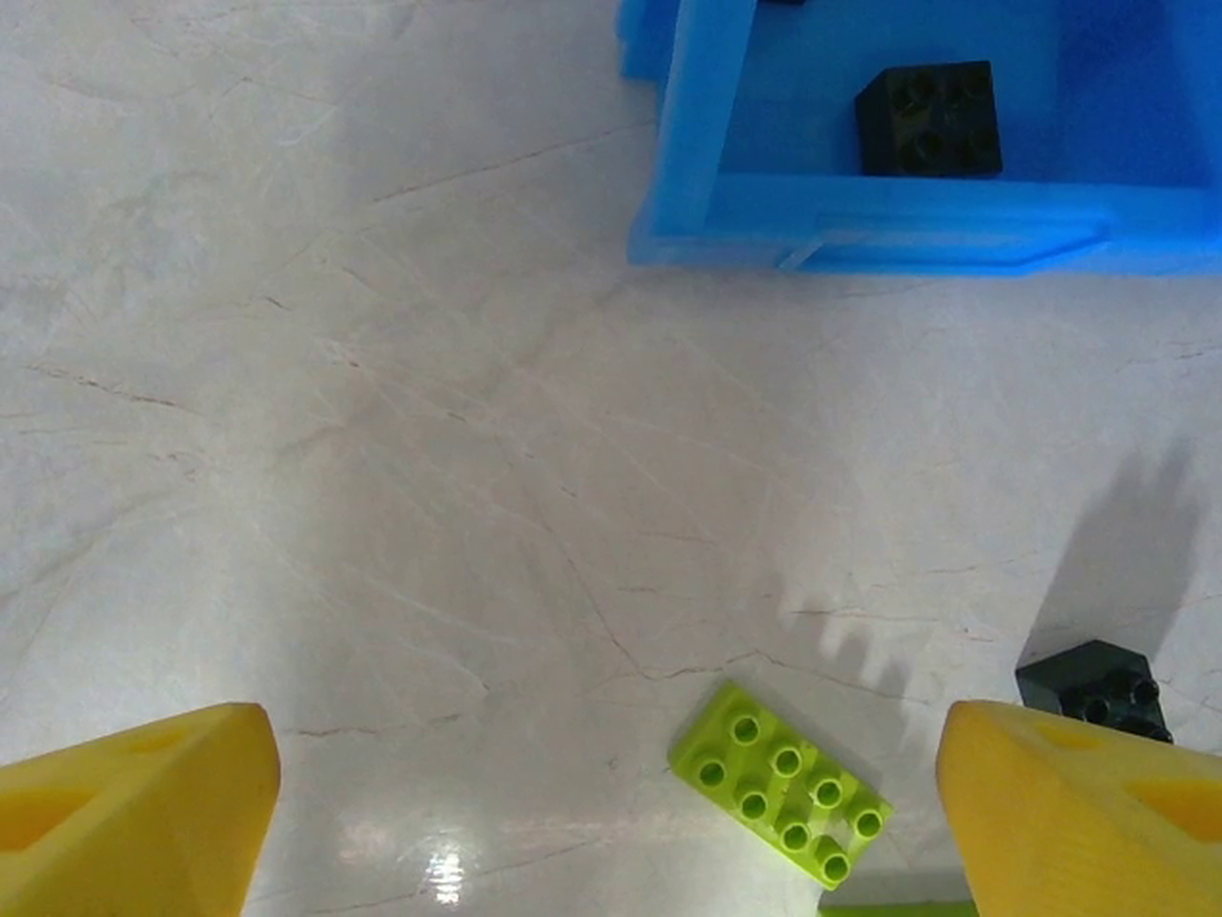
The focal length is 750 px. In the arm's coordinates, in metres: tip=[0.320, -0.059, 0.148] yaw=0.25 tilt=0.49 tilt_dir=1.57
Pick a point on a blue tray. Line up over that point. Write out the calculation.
Blue tray: pixel (1110, 85)
Where the gripper would land: (545, 590)
Offset right in the image ≈ 0.159 m
Offset up in the image ≈ 0.143 m
Image right, in the arm's axes = (cos(yaw), sin(yaw)) = (cos(0.25), sin(0.25)) = (0.969, 0.247)
Image up, in the arm's axes = (-sin(yaw), cos(yaw)) = (-0.247, 0.969)
Move = offset right * image right + offset up * image up = 0.159 * (0.969, 0.247) + 0.143 * (-0.247, 0.969) = (0.119, 0.178) m
Target = tip + move = (0.320, -0.059) + (0.119, 0.178) = (0.439, 0.119) m
Distance to move = sqrt(0.119^2 + 0.178^2) = 0.214 m
Lined up before moving (within 0.02 m)? 0.214 >= 0.02, so no
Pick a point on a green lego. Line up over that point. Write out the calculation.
Green lego: pixel (745, 759)
Where the gripper would land: (545, 590)
Offset right in the image ≈ 0.057 m
Offset up in the image ≈ -0.051 m
Image right, in the arm's axes = (cos(yaw), sin(yaw)) = (cos(0.25), sin(0.25)) = (0.969, 0.247)
Image up, in the arm's axes = (-sin(yaw), cos(yaw)) = (-0.247, 0.969)
Move = offset right * image right + offset up * image up = 0.057 * (0.969, 0.247) + (-0.051) * (-0.247, 0.969) = (0.068, -0.035) m
Target = tip + move = (0.320, -0.059) + (0.068, -0.035) = (0.388, -0.094) m
Distance to move = sqrt(0.068^2 + (-0.035)^2) = 0.076 m
Lined up before moving (within 0.02 m)? 0.076 >= 0.02, so no
